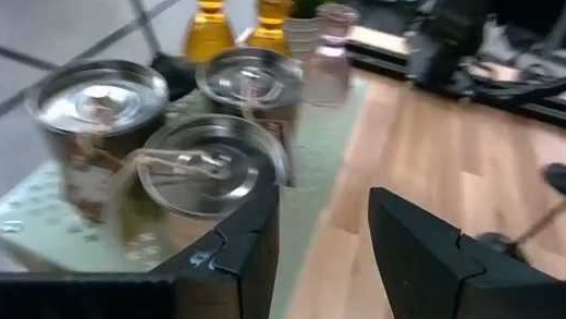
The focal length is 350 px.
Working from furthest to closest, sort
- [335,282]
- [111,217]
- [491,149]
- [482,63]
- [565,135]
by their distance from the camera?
[482,63] > [565,135] > [491,149] > [335,282] > [111,217]

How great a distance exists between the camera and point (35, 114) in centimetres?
20.0

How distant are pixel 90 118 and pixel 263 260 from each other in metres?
0.171

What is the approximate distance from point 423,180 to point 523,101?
0.308 m

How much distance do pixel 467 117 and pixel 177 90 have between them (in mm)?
516

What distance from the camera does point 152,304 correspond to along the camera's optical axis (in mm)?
36

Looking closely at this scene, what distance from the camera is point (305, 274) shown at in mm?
393

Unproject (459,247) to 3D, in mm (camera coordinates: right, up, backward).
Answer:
(35, -17, -68)

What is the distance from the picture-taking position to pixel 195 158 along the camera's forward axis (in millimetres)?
192

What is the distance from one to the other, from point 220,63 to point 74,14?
105.14 inches

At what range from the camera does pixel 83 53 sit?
207.2 cm

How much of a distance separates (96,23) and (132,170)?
2.603 metres

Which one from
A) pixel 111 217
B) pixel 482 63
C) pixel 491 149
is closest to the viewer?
pixel 111 217

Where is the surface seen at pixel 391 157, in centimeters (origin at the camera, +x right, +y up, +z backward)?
(16.6, 0.4, -53.5)

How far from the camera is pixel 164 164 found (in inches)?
7.27

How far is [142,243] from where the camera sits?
25.2 cm

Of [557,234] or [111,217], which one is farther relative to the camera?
[557,234]

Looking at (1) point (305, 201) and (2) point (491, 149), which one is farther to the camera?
(2) point (491, 149)

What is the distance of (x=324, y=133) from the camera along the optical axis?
352mm

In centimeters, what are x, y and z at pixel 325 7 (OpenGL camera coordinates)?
(4.4, 15.5, -35.0)

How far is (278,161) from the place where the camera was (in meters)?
0.198

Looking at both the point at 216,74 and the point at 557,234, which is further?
the point at 557,234

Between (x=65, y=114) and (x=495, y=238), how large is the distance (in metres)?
0.475
